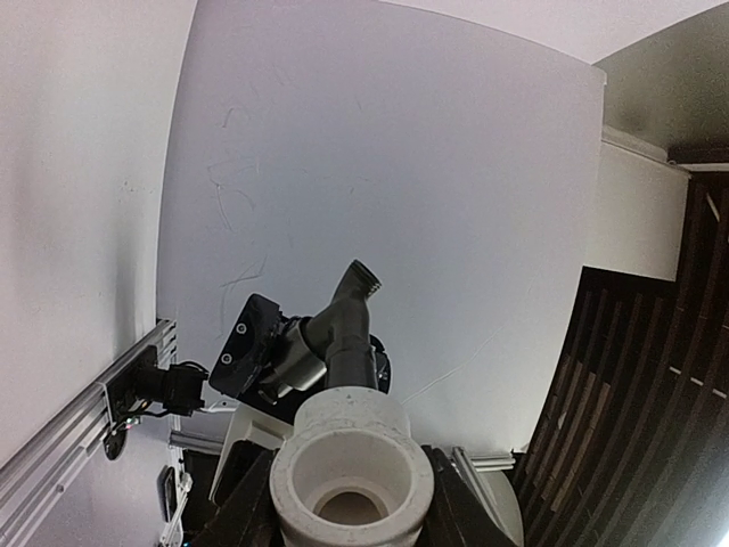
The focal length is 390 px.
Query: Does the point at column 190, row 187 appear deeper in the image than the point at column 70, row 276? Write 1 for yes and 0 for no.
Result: 1
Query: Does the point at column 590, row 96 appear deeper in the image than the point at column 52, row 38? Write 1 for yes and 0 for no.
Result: 1
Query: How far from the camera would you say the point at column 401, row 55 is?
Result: Approx. 72 cm
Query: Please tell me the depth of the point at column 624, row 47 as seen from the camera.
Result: Approx. 62 cm
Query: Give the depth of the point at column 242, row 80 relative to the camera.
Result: Approx. 71 cm
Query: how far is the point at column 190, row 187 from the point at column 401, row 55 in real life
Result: Approx. 51 cm
